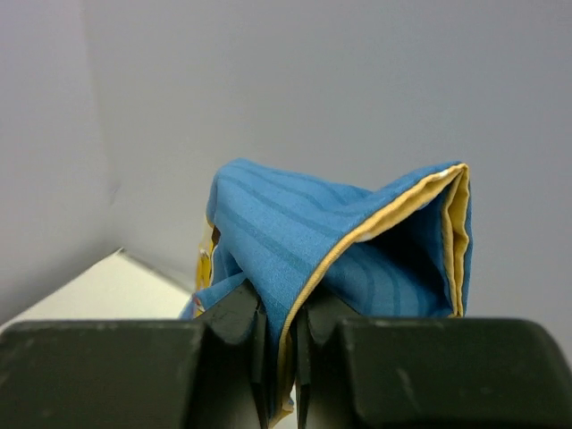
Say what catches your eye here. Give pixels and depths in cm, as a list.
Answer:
- cloth (331, 250): 9.0 cm

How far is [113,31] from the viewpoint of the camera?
1.857ft

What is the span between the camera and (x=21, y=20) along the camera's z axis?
50.1 cm

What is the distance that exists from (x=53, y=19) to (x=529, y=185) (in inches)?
27.67

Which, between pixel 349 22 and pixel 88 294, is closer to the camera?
pixel 349 22

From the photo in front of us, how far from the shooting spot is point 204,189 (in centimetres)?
64.4

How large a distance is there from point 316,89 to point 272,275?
1.337ft

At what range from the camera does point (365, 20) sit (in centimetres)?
39.3

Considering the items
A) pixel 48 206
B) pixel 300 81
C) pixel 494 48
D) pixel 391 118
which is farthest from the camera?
pixel 48 206

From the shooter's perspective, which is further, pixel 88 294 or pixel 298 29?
pixel 88 294

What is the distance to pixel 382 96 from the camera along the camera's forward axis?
424 millimetres

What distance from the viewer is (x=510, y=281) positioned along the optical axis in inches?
18.06

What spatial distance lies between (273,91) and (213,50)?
0.108m

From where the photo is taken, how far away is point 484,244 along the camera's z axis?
1.481ft

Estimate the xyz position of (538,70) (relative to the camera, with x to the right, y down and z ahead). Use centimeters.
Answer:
(25.1, -14.1, 34.2)

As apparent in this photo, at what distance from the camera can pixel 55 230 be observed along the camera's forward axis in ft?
2.260

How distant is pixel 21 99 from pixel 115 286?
0.385 metres

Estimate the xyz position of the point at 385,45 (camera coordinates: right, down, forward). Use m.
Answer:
(0.116, -0.190, 0.395)
